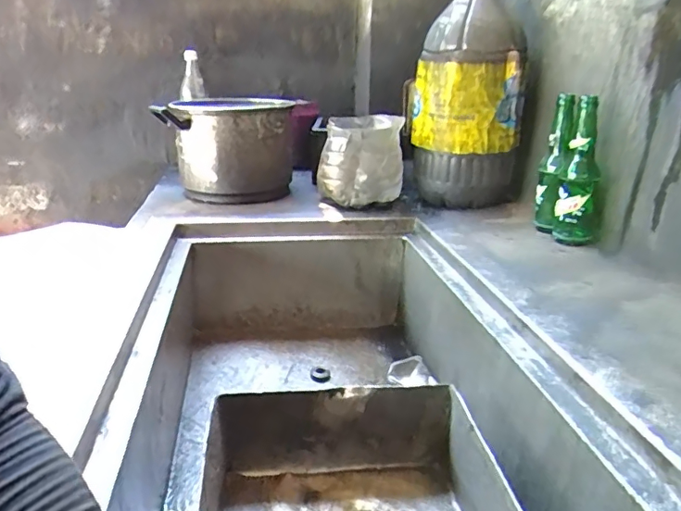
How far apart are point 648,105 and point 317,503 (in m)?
0.66

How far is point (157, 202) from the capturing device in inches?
40.94

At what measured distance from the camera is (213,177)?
100.2 centimetres

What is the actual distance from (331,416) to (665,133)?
552mm

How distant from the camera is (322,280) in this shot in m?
0.97

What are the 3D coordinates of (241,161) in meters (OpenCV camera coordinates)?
(-0.199, -0.189, 1.021)

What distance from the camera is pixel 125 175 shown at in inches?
59.95

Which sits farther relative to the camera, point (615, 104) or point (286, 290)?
point (286, 290)

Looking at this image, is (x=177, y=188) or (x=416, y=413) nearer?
(x=416, y=413)

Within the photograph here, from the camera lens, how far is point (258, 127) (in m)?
0.99

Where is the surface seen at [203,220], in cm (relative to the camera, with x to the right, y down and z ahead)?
(-25.3, -6.4, 93.9)

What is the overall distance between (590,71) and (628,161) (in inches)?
7.56

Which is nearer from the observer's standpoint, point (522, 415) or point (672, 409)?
point (672, 409)

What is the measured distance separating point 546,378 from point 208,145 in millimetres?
731

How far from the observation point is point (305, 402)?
0.60 metres

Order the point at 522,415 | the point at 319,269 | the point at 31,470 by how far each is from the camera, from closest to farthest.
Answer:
the point at 31,470 < the point at 522,415 < the point at 319,269

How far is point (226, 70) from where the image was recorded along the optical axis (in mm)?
1534

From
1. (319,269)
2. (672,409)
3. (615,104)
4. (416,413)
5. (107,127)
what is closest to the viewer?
(672,409)

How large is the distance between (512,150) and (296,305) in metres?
0.48

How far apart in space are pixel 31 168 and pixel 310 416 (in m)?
1.31

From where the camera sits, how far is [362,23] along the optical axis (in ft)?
4.89

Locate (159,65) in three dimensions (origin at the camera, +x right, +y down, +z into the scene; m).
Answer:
(-0.528, -0.556, 1.466)

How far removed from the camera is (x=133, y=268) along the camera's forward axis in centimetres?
132.4
